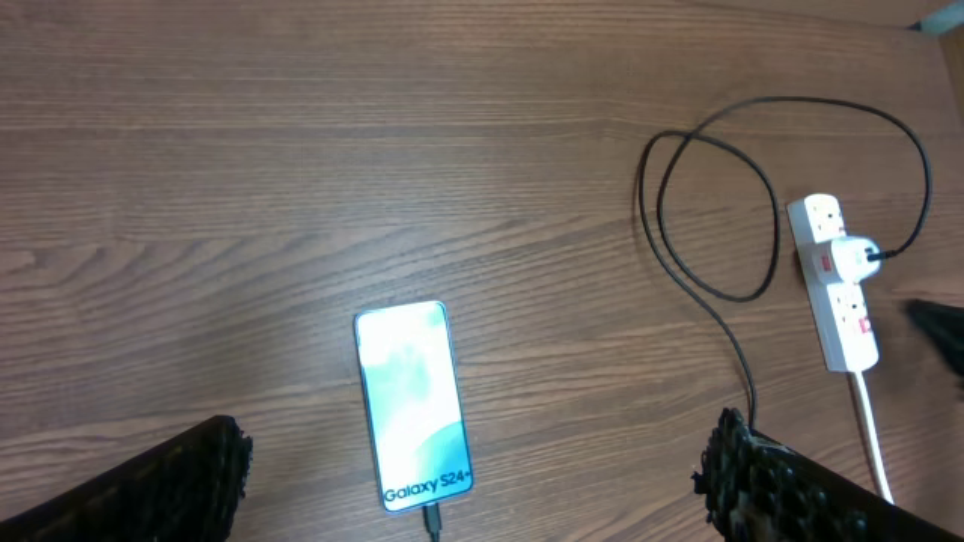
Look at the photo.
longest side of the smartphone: 159 mm.
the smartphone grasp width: 74 mm.
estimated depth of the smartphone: 403 mm.
